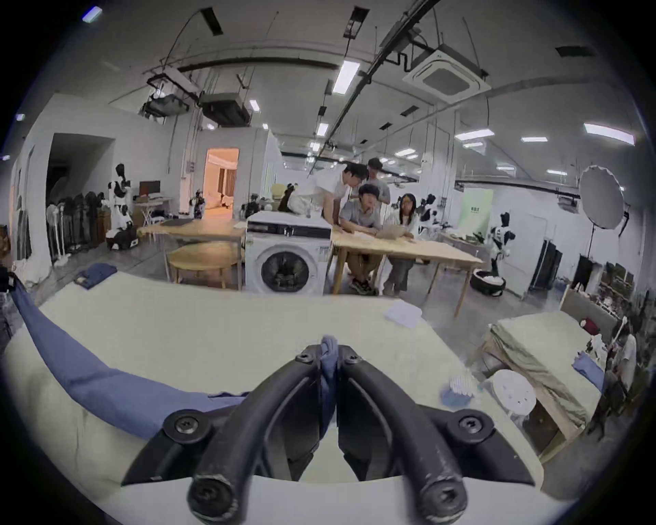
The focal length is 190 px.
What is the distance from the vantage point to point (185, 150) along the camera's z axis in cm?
400.6

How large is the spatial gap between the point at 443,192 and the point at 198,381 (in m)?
7.101

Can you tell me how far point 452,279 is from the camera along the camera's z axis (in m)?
3.389

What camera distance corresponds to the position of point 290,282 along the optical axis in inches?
55.62

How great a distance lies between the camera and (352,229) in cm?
195.3

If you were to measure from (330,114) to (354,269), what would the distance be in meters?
7.927

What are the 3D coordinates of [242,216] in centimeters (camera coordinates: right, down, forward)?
(-119.6, -64.7, 248.8)

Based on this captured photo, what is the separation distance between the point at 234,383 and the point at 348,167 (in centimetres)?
190.8

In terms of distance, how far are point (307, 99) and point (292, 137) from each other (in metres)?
1.897

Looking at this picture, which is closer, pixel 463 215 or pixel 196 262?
pixel 196 262

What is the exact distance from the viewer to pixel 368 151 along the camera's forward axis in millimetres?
8165

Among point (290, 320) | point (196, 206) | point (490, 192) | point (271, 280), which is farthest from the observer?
point (490, 192)

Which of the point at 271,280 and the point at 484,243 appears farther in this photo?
the point at 484,243

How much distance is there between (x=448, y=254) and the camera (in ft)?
5.422

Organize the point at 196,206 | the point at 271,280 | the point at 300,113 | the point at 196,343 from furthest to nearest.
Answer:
the point at 300,113 → the point at 196,206 → the point at 271,280 → the point at 196,343

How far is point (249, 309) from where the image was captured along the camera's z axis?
0.734 meters

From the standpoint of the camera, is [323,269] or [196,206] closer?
[323,269]

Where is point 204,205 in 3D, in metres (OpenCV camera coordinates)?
(-2.298, -1.058, 3.061)

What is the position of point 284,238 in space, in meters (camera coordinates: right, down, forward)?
(-0.285, -0.162, 1.254)

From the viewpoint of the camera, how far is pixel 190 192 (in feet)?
16.017

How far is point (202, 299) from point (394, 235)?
1.678 m

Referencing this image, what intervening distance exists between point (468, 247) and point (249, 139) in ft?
21.658

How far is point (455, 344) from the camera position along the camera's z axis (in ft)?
5.002
